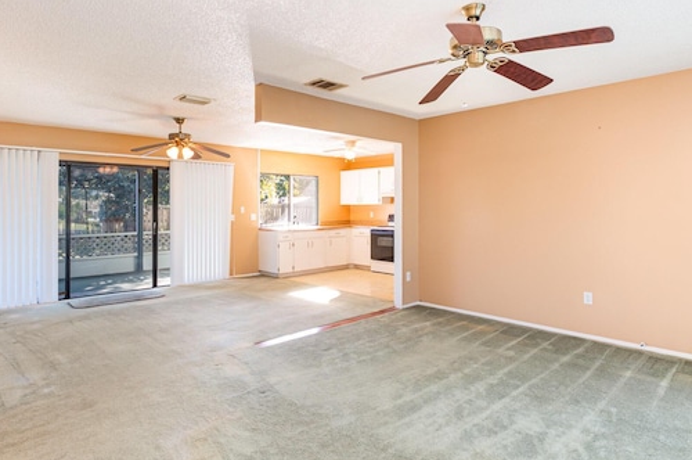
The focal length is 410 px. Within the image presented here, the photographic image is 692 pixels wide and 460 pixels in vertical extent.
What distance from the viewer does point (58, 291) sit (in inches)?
236

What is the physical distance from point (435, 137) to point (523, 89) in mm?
1477

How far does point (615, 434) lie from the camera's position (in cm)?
256

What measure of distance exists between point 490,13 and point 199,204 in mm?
5996

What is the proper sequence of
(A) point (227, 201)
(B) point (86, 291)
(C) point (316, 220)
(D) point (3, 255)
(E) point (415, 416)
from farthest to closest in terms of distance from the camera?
(C) point (316, 220)
(A) point (227, 201)
(B) point (86, 291)
(D) point (3, 255)
(E) point (415, 416)

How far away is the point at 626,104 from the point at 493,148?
4.40ft

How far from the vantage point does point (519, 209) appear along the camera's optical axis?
192 inches

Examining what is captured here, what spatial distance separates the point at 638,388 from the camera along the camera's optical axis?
3.20m

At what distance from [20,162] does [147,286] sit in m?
2.66

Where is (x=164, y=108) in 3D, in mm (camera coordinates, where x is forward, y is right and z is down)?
(4954, -2240, -1486)

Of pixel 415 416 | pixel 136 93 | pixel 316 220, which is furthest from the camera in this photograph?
pixel 316 220

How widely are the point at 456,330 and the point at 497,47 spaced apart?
3.05 m

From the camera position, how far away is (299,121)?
4.25 meters

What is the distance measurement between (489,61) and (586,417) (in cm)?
237

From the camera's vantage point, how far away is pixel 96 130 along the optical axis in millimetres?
6200

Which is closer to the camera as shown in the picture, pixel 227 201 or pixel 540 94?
pixel 540 94

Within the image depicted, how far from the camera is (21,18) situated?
2.59m

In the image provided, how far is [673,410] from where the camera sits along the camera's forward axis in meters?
2.87

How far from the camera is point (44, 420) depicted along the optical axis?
2577 mm

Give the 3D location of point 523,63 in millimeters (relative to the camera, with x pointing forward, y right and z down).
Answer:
(3607, 1515, -1430)

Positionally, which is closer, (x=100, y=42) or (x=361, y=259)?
(x=100, y=42)

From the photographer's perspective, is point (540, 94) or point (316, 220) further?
point (316, 220)

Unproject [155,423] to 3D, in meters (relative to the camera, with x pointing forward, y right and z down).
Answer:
(2.57, -1.21, 1.22)
